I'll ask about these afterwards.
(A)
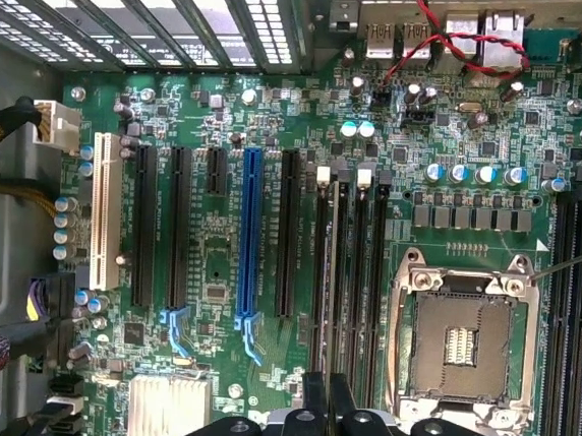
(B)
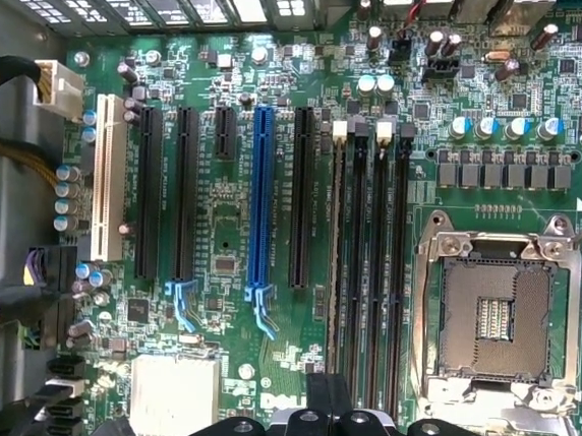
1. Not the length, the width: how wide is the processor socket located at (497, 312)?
About 1.9 in, judging by the image.
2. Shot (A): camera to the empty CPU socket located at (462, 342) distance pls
The depth is 8.4 in.
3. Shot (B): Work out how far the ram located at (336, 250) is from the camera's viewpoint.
Roughly 7.9 in from the viewpoint.
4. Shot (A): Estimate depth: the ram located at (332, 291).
The camera is 8.5 in from the ram located at (332, 291).
